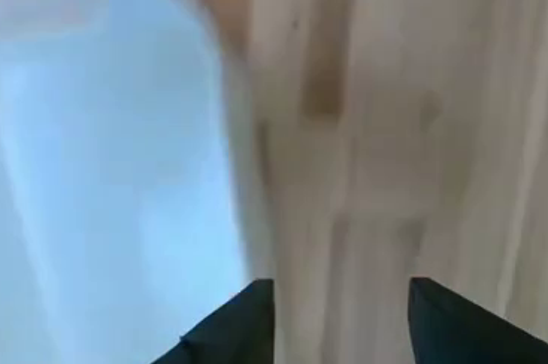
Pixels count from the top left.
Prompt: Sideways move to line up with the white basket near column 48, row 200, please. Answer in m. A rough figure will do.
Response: 0.14 meters to the left

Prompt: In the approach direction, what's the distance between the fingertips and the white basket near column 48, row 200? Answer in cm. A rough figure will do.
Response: 14 centimeters

